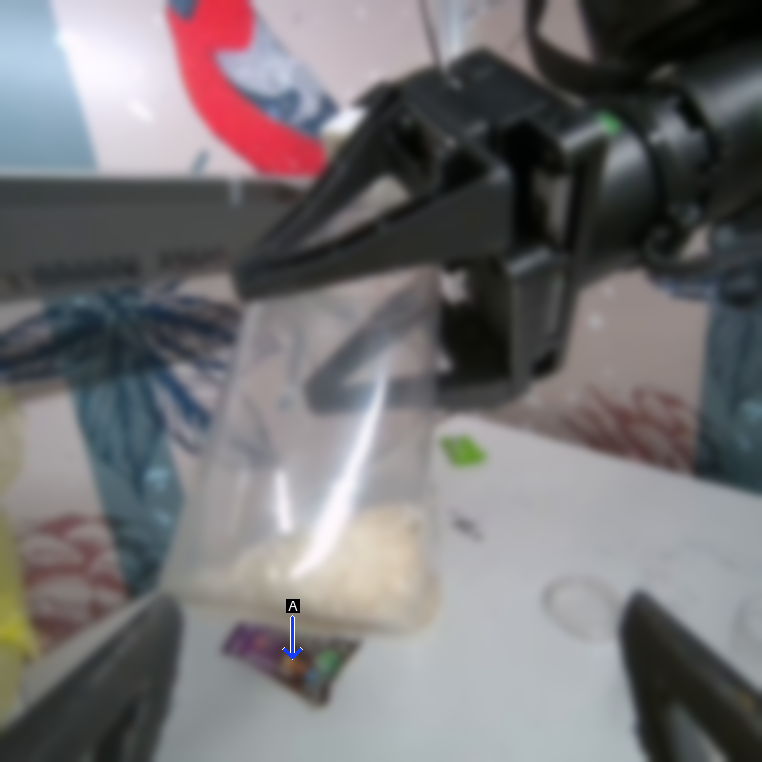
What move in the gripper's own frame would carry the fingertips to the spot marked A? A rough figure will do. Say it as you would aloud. Four inches left, twelve inches down, seven inches forward.
